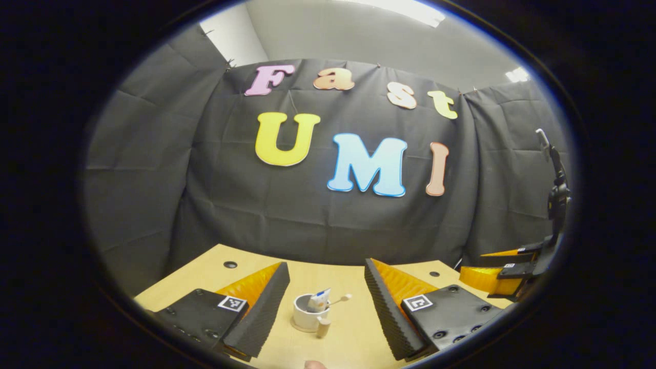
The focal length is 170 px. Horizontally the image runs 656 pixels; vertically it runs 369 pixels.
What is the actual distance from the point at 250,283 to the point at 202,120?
4.190ft

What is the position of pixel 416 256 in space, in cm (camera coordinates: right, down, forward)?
(54.9, 47.3, 82.5)

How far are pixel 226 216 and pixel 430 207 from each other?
120.1 cm

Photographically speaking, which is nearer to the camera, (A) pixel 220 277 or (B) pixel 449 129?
(A) pixel 220 277

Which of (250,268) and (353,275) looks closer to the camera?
(250,268)

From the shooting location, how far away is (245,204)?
81.1cm

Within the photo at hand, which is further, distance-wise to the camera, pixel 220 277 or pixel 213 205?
pixel 213 205

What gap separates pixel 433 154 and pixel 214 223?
1.420 m

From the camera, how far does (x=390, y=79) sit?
0.882m

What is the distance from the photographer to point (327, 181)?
0.836 metres

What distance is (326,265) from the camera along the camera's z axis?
2.305ft

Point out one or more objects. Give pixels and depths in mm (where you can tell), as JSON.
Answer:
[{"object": "desktop", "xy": [353, 333]}, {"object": "toothpaste", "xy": [319, 300], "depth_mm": 272}]

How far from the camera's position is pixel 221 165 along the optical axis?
2.667ft

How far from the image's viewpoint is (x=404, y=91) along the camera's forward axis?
0.878m

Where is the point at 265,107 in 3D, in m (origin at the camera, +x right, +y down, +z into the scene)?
(-0.386, -0.571, 0.844)

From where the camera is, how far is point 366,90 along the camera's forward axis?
872mm

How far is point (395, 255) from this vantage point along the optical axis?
820mm

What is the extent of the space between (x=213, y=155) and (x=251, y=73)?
31.04 inches
